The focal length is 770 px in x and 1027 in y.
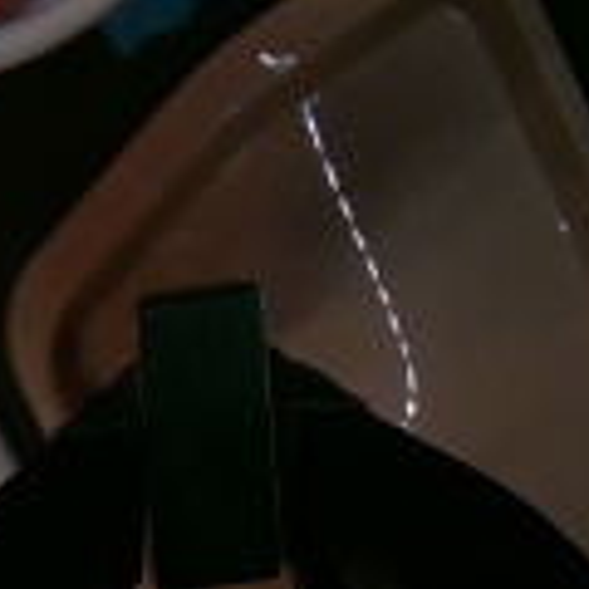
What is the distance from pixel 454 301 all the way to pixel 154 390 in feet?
0.406

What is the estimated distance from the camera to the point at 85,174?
19.3 centimetres

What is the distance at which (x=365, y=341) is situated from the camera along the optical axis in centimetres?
20.9

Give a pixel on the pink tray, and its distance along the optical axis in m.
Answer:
(512, 228), 0.213 m

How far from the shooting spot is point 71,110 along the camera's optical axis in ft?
0.627

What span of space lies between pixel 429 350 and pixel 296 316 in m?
0.036

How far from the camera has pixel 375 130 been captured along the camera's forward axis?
0.205 metres

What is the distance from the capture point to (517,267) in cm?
21.4

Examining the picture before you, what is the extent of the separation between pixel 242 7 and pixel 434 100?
0.172 feet

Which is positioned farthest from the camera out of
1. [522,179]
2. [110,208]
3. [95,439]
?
[522,179]

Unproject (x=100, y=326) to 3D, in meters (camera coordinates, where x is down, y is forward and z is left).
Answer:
(0.006, 0.195, 0.051)

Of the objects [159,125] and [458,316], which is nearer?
[159,125]

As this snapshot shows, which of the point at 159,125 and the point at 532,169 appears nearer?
the point at 159,125

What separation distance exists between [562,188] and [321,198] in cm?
6.2

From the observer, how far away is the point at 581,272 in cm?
21.7

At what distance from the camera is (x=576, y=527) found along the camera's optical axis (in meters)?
0.223

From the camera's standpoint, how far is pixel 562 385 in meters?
0.219

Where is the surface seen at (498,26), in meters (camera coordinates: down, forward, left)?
(-0.050, 0.204, -0.050)
